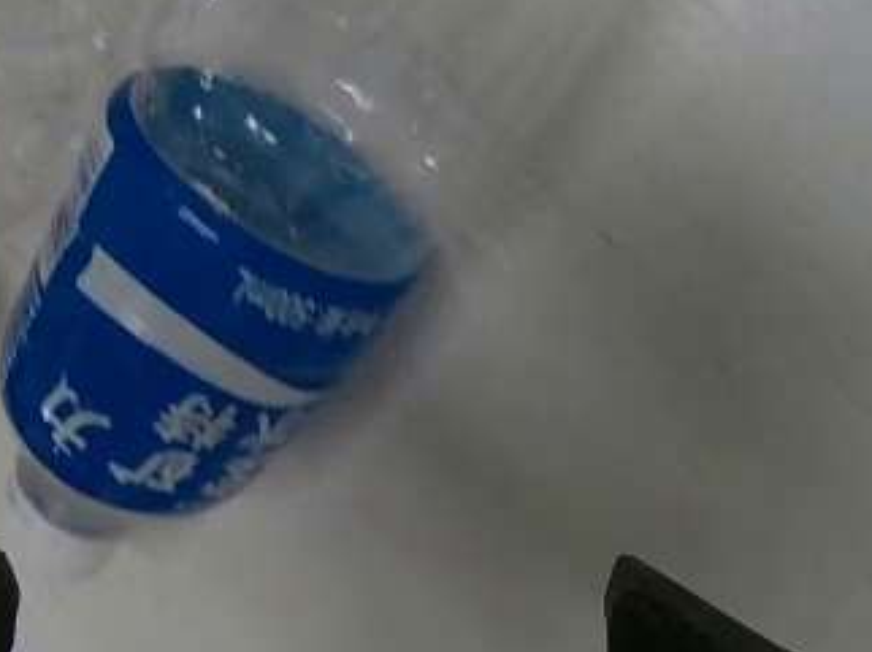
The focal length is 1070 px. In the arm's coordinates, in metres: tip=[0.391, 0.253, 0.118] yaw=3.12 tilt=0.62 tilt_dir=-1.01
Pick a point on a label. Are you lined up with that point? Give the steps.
Label: at (174, 347)
Where the gripper would land if lowered vertically: (486, 384)
Gap right in the picture ≈ -0.041 m
Gap up in the picture ≈ 0.020 m
Picture right, in the arm's axes = (cos(yaw), sin(yaw)) = (cos(3.12), sin(3.12)) = (-1.000, 0.022)
Picture up, in the arm's axes = (-sin(yaw), cos(yaw)) = (-0.022, -1.000)
Move = gap right × picture right + gap up × picture up = -0.041 × (-1.000, 0.022) + 0.020 × (-0.022, -1.000) = (0.041, -0.021) m
New position = tip + move = (0.391, 0.253) + (0.041, -0.021) = (0.432, 0.232) m
Length of the move = √(0.041² + (-0.021)²) = 0.046 m
Lined up (within 0.02 m)? 0.046 ≥ 0.02, so no
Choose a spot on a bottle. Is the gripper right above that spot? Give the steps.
Bottle: at (391, 9)
Where the gripper would land if lowered vertically: (486, 384)
Gap right in the picture ≈ -0.023 m
Gap up in the picture ≈ 0.077 m
Picture right, in the arm's axes = (cos(yaw), sin(yaw)) = (cos(3.12), sin(3.12)) = (-1.000, 0.022)
Picture up, in the arm's axes = (-sin(yaw), cos(yaw)) = (-0.022, -1.000)
Move = gap right × picture right + gap up × picture up = -0.023 × (-1.000, 0.022) + 0.077 × (-0.022, -1.000) = (0.021, -0.078) m
New position = tip + move = (0.391, 0.253) + (0.021, -0.078) = (0.412, 0.175) m
Length of the move = √(0.021² + (-0.078)²) = 0.081 m
Lined up (within 0.02 m)? 0.081 ≥ 0.02, so no
